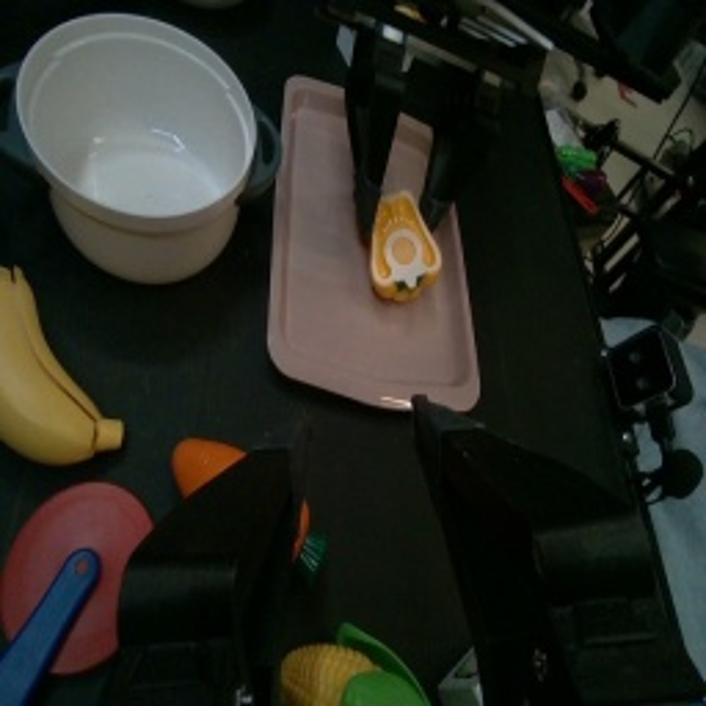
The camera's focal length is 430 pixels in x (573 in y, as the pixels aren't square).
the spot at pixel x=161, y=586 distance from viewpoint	6.9 cm.
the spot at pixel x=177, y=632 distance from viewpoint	6.8 cm.
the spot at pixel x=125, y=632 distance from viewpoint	6.8 cm.
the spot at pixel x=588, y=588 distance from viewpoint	7.1 cm.
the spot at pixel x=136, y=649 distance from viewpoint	6.8 cm.
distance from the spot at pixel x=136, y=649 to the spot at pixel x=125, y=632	0.3 cm.
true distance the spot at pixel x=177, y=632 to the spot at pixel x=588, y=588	6.7 cm.
